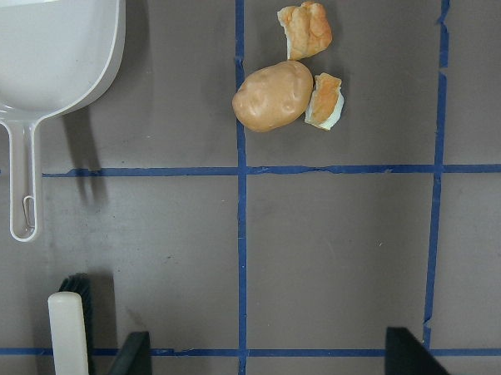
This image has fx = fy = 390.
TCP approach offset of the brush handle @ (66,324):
27.8cm
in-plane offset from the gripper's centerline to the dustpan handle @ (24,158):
left by 23.5cm, up by 7.3cm
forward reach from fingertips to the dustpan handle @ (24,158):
25.4cm
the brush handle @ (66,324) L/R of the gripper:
left
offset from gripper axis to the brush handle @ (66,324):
left by 21.0cm, down by 12.0cm
